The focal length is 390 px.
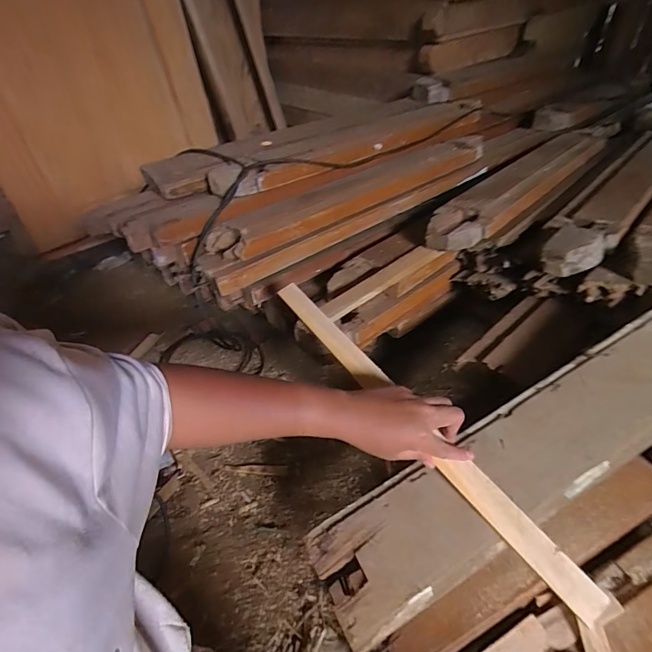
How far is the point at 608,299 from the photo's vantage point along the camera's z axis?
0.671 m

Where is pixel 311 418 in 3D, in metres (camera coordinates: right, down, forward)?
(-0.017, 0.108, 0.456)

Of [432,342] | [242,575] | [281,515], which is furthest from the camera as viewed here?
[432,342]

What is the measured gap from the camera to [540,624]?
0.484 meters

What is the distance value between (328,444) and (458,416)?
0.357 metres

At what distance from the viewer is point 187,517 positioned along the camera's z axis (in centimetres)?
69.2

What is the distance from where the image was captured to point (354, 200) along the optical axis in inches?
33.74

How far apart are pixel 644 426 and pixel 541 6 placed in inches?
57.67

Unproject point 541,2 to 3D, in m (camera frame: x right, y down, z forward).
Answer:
(0.710, -1.063, 1.288)

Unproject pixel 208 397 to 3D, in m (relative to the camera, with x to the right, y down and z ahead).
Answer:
(-0.131, 0.081, 0.439)

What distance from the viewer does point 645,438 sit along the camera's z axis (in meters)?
0.498

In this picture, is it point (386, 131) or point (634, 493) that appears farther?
point (386, 131)

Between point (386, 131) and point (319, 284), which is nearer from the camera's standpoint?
point (319, 284)

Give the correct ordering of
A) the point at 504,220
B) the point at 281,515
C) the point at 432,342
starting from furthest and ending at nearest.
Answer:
the point at 432,342 > the point at 504,220 > the point at 281,515

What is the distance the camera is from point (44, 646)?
0.181 m

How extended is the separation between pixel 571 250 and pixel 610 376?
227 mm

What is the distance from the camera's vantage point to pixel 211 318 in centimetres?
105.5

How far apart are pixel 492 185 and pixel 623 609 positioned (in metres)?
0.788

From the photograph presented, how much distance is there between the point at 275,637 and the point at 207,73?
2170 mm

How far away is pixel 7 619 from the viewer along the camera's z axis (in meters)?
0.169

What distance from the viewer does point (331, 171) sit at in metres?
0.910

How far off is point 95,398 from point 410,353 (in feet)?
2.604

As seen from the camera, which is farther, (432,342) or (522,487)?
(432,342)
